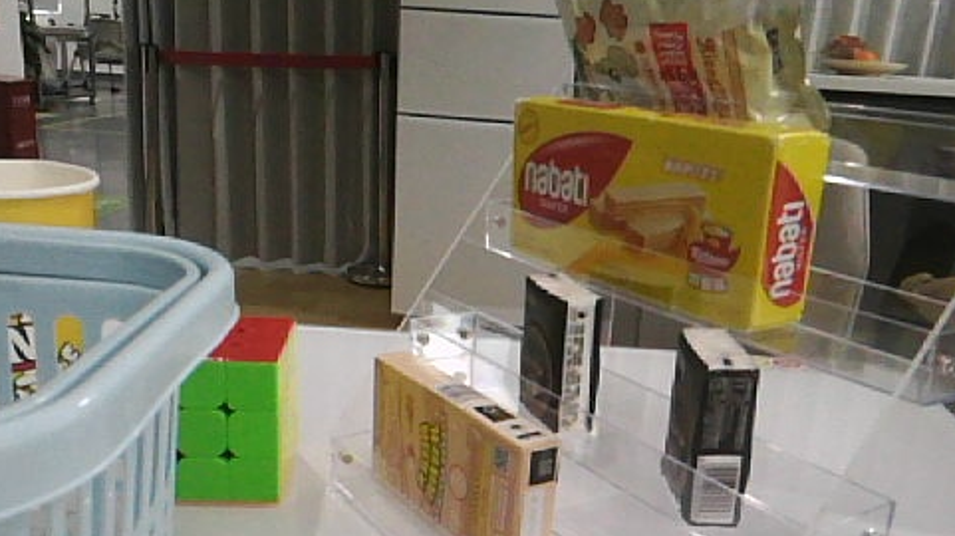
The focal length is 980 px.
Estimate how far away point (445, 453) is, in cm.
52.9
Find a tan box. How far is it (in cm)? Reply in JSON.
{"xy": [477, 467], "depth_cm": 50.3}
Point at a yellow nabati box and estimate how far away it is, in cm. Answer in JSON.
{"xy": [689, 213], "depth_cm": 47.6}
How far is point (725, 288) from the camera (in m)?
0.47
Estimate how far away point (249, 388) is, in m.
0.55
